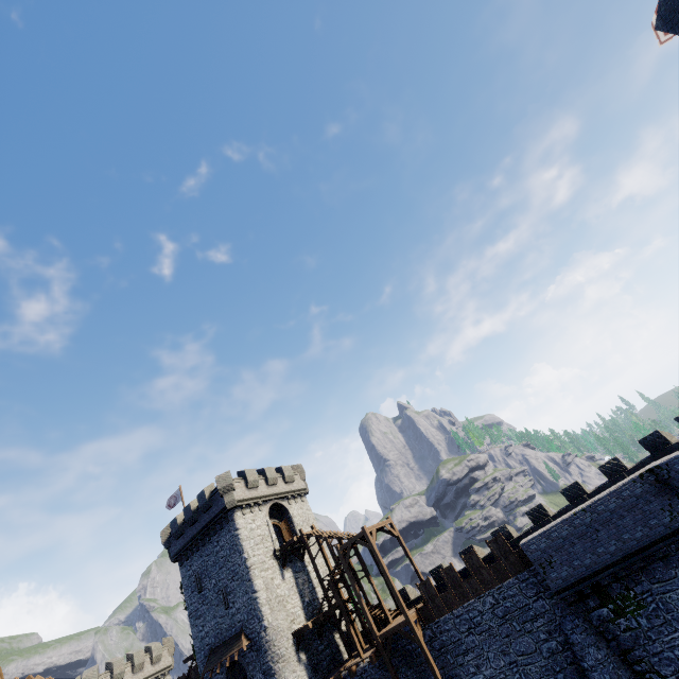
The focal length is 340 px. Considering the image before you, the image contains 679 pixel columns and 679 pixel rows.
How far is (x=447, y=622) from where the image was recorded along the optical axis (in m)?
21.9

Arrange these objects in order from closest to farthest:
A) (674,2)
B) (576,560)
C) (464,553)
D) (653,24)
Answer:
1. (674,2)
2. (653,24)
3. (576,560)
4. (464,553)

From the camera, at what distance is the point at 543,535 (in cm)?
1962

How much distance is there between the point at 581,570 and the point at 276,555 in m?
23.0

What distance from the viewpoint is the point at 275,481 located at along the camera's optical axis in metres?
35.4

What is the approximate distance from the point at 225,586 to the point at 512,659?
22.2 m

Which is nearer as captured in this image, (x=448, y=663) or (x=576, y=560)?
(x=576, y=560)

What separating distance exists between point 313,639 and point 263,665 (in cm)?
416

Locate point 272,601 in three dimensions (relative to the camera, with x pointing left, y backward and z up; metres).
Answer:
(5.40, -27.19, -20.94)

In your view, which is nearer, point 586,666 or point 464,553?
point 586,666

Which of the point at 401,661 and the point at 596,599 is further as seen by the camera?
the point at 401,661

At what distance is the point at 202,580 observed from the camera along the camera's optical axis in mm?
31031

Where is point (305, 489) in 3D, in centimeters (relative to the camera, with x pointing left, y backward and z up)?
(388, -3822, -1690)

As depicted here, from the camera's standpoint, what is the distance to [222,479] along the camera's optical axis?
31531mm

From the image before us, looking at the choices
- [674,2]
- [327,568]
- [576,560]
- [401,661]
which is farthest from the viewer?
[327,568]

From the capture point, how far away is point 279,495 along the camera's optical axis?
3503 cm

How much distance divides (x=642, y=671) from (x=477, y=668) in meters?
8.36

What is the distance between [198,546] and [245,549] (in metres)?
6.53

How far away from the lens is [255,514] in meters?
32.0

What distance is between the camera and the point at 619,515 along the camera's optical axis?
58.8 feet

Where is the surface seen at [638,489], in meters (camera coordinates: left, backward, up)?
(-15.56, -17.69, -7.82)

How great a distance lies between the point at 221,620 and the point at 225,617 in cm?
62

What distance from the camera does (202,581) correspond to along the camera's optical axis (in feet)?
102
